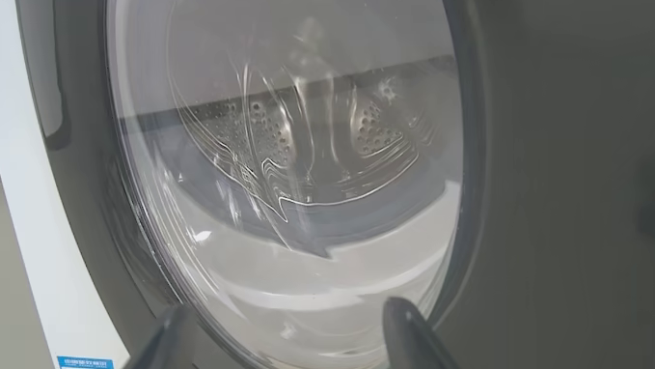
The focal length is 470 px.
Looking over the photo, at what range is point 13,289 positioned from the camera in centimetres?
79.7

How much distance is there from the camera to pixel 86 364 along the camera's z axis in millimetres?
524

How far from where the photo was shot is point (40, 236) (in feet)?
1.483

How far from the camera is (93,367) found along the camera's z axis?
0.525 meters

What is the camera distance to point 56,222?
447 millimetres

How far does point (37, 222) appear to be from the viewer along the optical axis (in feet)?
1.465
